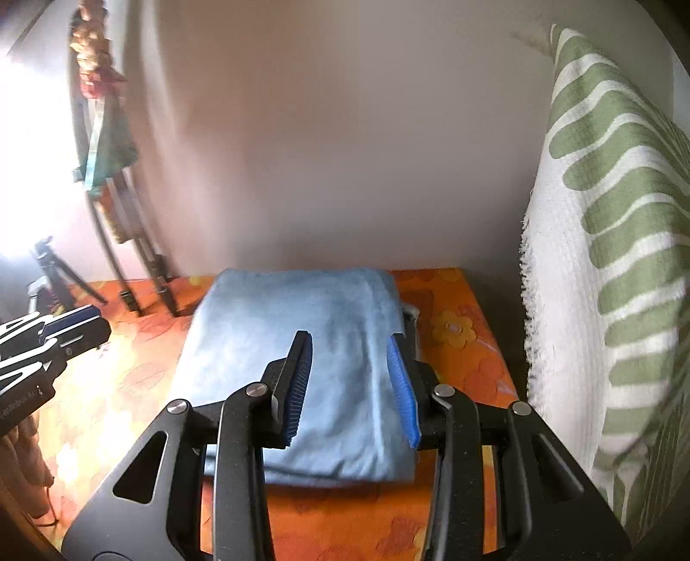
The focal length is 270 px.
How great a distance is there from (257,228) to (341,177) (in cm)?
12.9

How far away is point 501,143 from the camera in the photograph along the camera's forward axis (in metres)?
0.253

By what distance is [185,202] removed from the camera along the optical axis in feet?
0.996

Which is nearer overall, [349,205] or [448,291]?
[349,205]

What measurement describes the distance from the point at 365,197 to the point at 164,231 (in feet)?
0.967

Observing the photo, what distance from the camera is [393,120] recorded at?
0.815 feet

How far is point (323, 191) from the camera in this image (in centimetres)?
30.4

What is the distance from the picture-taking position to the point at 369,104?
0.238m

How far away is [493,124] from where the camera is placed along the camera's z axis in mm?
240

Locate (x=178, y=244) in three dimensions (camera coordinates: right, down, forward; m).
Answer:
(-0.252, -0.044, 0.346)

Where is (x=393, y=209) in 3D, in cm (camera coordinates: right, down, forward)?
(5.9, -7.9, 31.9)

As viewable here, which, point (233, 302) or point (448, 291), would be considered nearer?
point (233, 302)

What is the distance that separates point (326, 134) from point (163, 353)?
0.342m

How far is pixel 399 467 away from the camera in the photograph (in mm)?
167

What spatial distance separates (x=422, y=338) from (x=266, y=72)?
35.1cm

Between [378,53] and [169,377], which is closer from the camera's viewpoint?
[378,53]

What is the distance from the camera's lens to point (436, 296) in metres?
0.362

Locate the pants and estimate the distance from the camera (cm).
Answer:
[298,302], 30.1 cm
